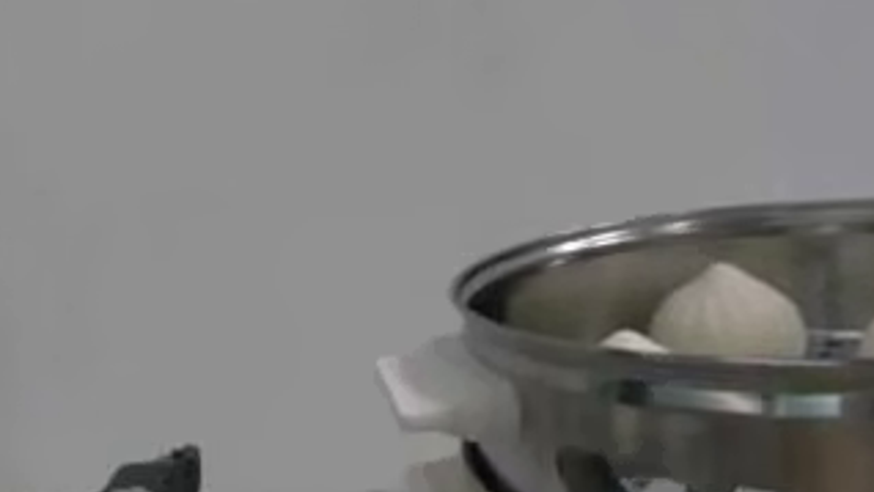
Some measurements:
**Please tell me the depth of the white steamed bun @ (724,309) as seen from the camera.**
43.4 cm

